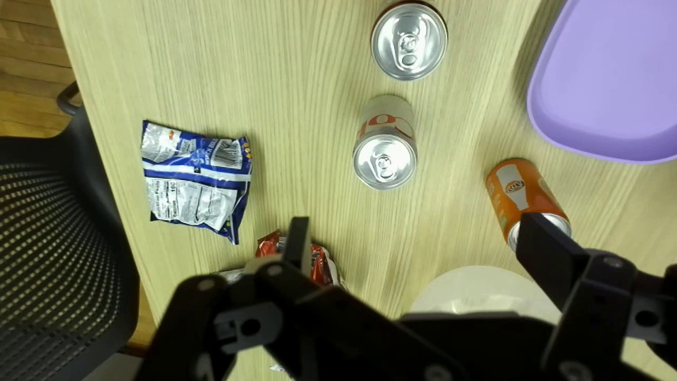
- Which half of the picture would contain the orange can at (520, 194), left or right, after a flip that keeps the left and right edges where they are?
= right
- For a person facing the camera, which one is on their left, the orange can at (520, 194) or the silver Coke can at (384, 152)?
= the orange can
